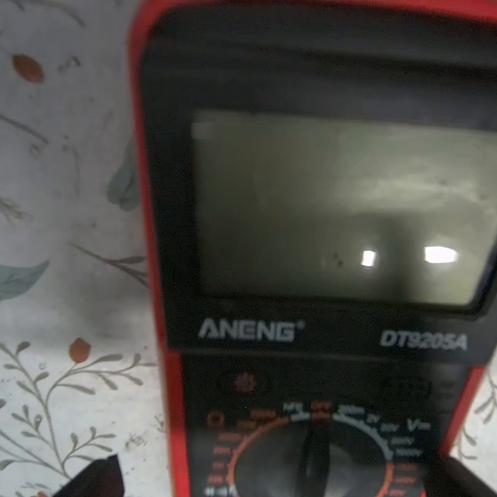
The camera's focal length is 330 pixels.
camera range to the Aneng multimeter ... 6 centimeters
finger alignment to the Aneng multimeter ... Right by 2 centimeters, up by 8 centimeters
